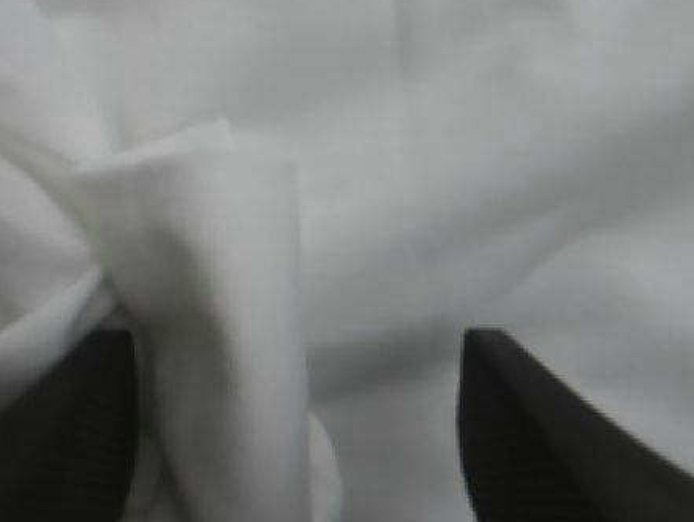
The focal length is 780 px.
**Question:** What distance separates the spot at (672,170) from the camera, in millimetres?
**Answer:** I'd say 156 mm.

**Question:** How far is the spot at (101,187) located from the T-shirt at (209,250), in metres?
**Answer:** approx 0.022 m

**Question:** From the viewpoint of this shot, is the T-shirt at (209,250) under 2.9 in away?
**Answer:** No

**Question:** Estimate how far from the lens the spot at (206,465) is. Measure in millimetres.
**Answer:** The depth is 132 mm.

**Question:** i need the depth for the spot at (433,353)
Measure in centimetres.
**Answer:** It's roughly 14.8 cm from the lens.

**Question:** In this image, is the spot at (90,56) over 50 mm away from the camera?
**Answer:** Yes

